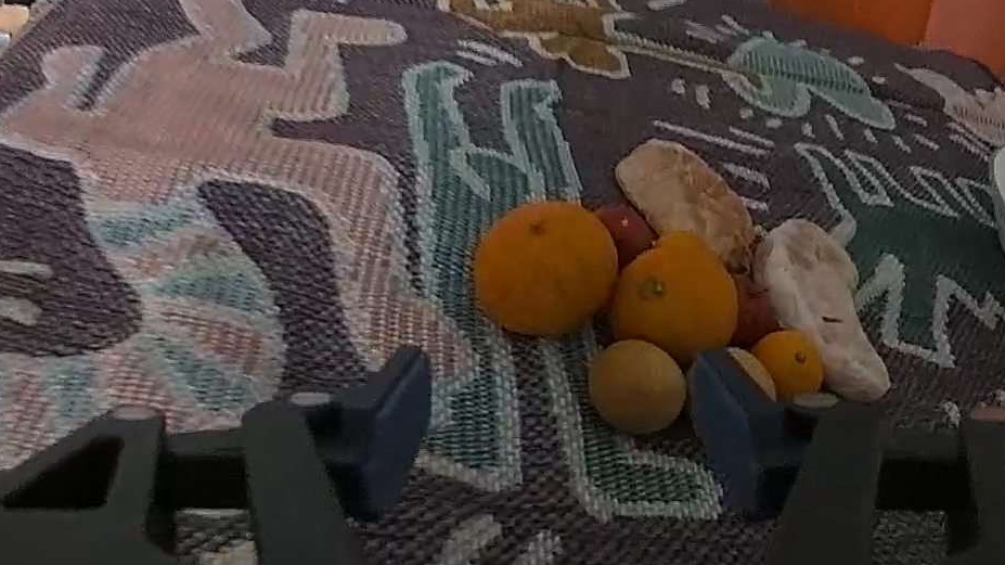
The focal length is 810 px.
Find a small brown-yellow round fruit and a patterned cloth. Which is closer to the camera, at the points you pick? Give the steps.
Small brown-yellow round fruit: at (632, 380), depth ≈ 21.0 cm
Patterned cloth: at (235, 175), depth ≈ 25.7 cm
Comparison: 21.0 < 25.7
Closer: small brown-yellow round fruit
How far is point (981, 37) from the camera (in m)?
0.873
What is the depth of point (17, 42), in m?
0.314
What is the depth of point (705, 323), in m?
0.228
